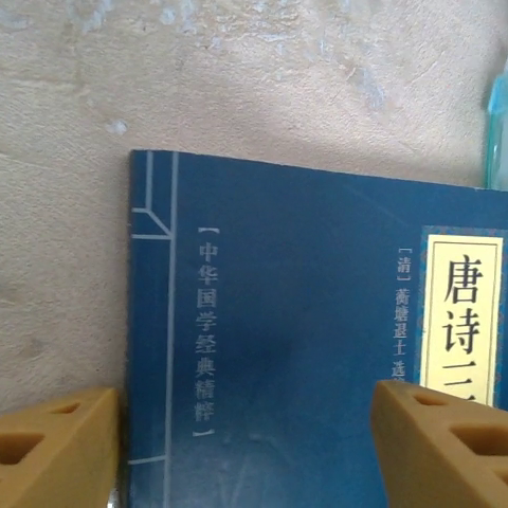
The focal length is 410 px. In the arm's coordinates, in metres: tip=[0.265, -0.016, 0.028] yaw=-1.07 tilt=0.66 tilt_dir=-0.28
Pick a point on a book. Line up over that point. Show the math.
Book: at (307, 339)
Where the gripper would land: (239, 399)
Offset right in the picture ~ 0.018 m
Offset up in the picture ~ 0.013 m
Picture right, in the arm's axes = (cos(yaw), sin(yaw)) = (cos(-1.07), sin(-1.07)) = (0.480, -0.877)
Picture up, in the arm's axes = (-sin(yaw), cos(yaw)) = (0.877, 0.480)
Move = offset right * picture right + offset up * picture up = 0.018 * (0.480, -0.877) + 0.013 * (0.877, 0.480) = (0.020, -0.010) m
Target = tip + move = (0.265, -0.016) + (0.020, -0.010) = (0.285, -0.026) m
Distance to move = sqrt(0.020**2 + (-0.010)**2) = 0.022 m
Already lined up (within 0.02 m)? 0.022 >= 0.02, so no
